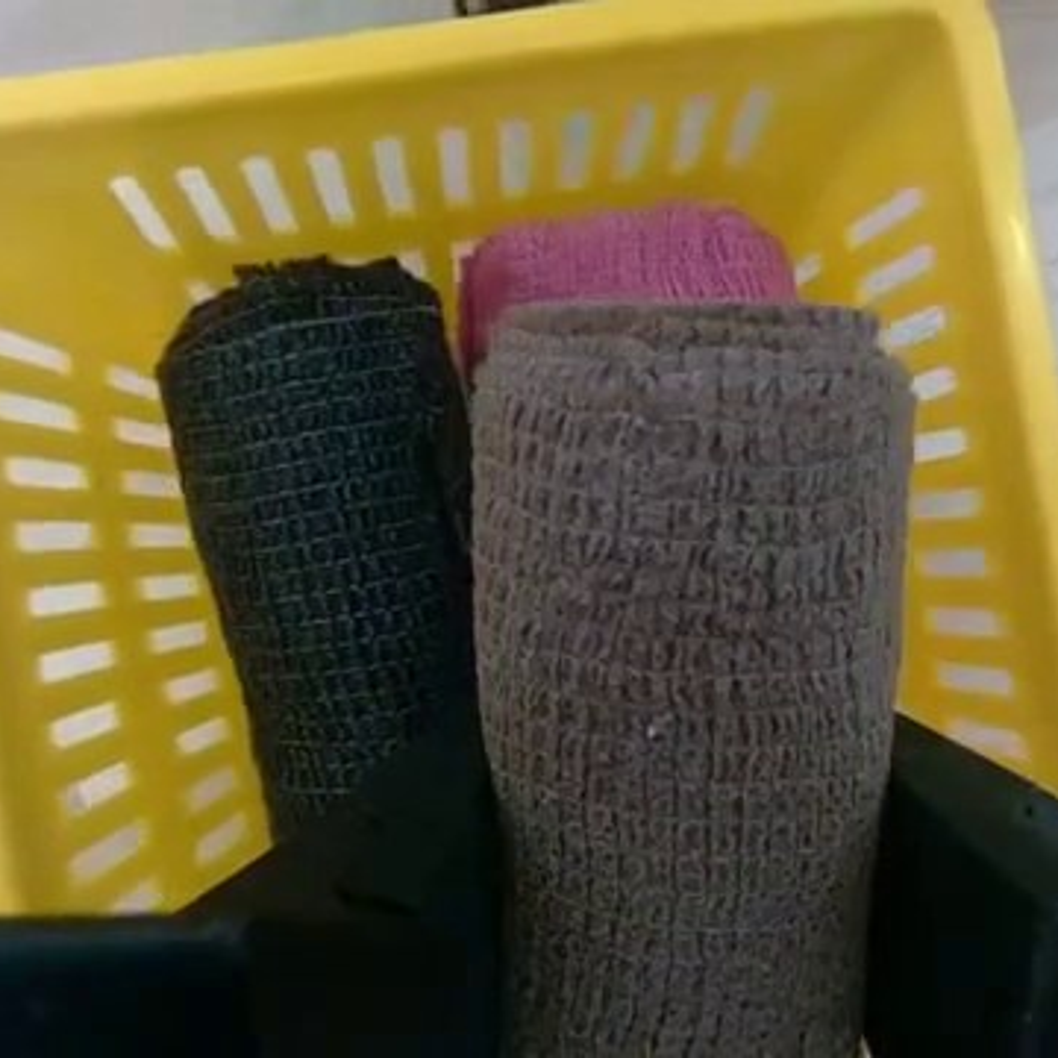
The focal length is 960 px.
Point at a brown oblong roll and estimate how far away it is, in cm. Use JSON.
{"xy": [695, 648], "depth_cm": 6.9}
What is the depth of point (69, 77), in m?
0.089
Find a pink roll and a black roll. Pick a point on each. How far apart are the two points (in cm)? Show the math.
Pink roll: pixel (606, 251), depth ≈ 9.7 cm
Black roll: pixel (312, 483), depth ≈ 10.5 cm
Offset in the image plane ≈ 4.0 cm
Depth offset = 10.5 - 9.7 = 0.8 cm
Straight-line distance = √(offset in the image plane² + depth offset²) = √(4.0² + 0.8²) = 4.1 cm
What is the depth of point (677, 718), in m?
0.070
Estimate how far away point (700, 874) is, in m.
0.071
